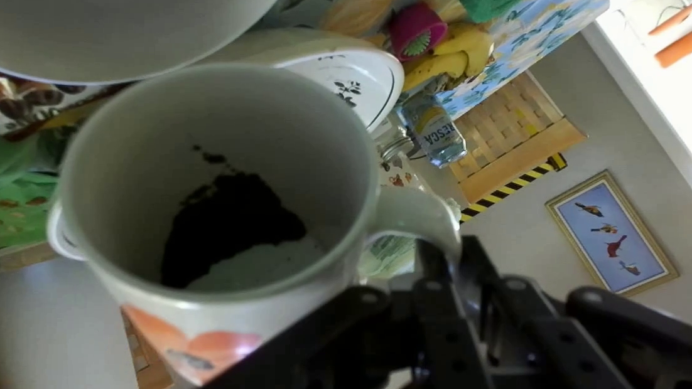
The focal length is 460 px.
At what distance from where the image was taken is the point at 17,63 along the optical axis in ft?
0.635

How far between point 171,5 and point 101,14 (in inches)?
1.27

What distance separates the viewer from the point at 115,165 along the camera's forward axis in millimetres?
147

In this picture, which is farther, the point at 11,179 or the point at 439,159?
the point at 439,159

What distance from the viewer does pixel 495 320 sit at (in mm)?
124

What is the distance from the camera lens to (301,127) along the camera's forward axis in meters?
0.167

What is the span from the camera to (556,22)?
0.713 meters

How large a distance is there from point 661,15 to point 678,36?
0.833 ft

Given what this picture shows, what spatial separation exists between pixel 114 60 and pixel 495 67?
2.143 feet

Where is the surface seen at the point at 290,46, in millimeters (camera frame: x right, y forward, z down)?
(-33, 280, -89)

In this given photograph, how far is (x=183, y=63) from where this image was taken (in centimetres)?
23.1

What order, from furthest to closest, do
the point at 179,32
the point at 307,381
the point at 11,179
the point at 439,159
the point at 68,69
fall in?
the point at 439,159, the point at 11,179, the point at 179,32, the point at 68,69, the point at 307,381

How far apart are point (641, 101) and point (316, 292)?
7.673 ft

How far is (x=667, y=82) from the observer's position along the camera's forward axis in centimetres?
219.0

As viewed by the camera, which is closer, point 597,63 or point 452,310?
point 452,310

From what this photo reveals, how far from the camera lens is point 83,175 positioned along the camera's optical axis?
13.3cm

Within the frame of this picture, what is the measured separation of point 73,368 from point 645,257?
6.631 ft

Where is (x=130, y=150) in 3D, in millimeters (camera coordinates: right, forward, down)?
(-69, 151, -14)

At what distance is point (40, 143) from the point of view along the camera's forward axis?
335 mm

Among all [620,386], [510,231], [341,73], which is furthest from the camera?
[510,231]

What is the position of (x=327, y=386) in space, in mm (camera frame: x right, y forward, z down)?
(-4, 101, 42)

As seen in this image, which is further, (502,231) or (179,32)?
(502,231)

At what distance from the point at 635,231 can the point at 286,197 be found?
207.7cm
